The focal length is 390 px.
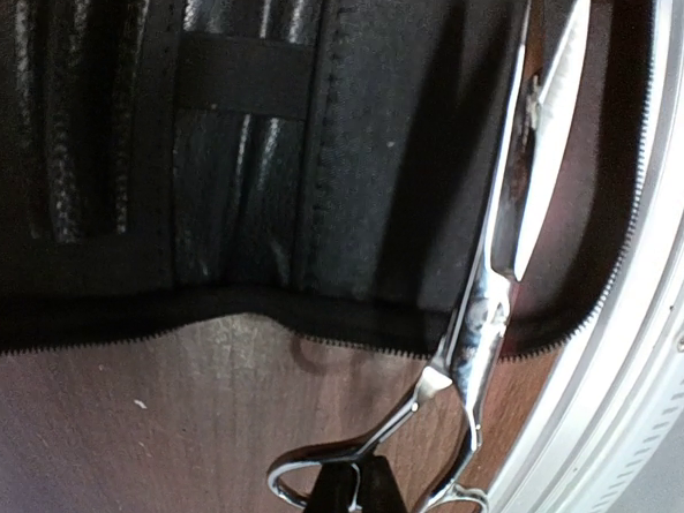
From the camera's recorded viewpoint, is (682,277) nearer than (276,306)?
No

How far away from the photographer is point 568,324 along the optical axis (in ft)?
0.396

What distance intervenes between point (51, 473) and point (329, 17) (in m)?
0.223

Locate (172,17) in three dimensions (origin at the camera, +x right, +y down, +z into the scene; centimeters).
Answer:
(-3.9, -5.5, 7.2)

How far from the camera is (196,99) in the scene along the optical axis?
0.265ft

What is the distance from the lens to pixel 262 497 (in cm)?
14.7

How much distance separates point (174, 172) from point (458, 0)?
0.079 m

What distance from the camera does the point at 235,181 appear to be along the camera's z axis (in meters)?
0.091

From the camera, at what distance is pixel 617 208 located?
0.357ft

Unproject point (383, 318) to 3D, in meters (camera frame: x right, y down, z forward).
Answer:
(0.011, 0.017, 0.106)

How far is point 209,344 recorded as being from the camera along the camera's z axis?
0.114 meters

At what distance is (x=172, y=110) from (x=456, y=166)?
6.9 cm

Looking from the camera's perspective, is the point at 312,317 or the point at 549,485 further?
the point at 549,485

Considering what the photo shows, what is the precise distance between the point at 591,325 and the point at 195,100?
0.496 feet

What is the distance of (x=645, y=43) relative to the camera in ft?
0.287

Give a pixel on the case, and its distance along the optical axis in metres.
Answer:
(237, 158), 0.089 metres

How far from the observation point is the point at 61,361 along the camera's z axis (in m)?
0.112

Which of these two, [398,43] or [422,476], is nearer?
[398,43]
